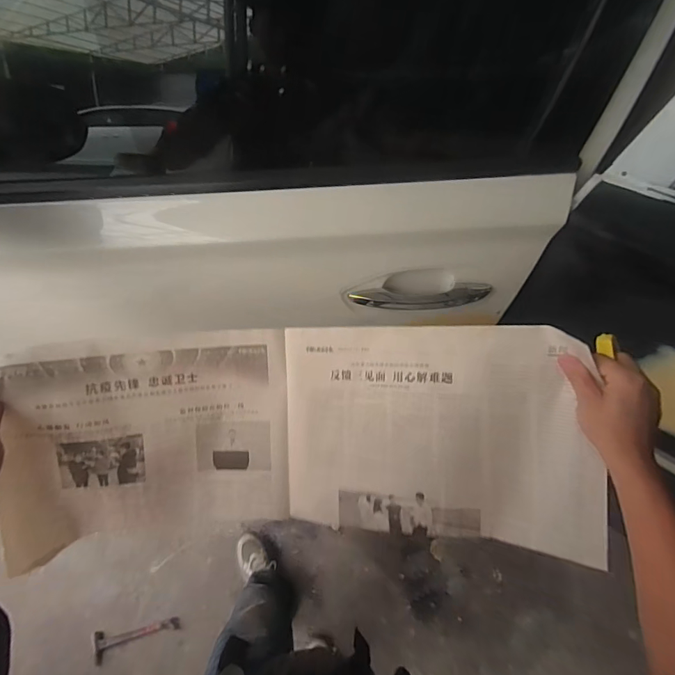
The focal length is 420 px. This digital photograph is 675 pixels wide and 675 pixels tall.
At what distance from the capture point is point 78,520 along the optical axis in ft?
1.787

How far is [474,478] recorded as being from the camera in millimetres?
533

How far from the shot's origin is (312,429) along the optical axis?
58.0cm

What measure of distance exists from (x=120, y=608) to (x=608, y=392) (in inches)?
55.89

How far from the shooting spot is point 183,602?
125.5 cm

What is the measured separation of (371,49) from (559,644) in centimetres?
170.9

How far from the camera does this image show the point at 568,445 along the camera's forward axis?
510mm

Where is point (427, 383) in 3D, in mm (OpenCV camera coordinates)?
(111, 58, 546)

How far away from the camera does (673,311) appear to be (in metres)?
0.704

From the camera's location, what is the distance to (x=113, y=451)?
1.737 feet

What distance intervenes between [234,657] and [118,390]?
41.9 cm

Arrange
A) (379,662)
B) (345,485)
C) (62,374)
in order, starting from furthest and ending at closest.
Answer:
(379,662) → (345,485) → (62,374)

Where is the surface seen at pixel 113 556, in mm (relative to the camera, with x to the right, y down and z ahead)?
(-707, 683, 1284)

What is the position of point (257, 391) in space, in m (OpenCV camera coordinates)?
(-0.115, 0.075, 0.585)

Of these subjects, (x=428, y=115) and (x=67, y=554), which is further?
(x=67, y=554)

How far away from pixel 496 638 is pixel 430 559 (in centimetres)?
26.3

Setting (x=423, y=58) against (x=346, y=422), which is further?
(x=423, y=58)

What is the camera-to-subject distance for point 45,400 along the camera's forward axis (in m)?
0.490

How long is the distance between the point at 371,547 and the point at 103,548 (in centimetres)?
84.1

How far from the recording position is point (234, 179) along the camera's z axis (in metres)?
0.624

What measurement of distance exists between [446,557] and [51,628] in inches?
46.42

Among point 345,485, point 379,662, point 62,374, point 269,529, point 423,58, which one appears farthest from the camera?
point 269,529
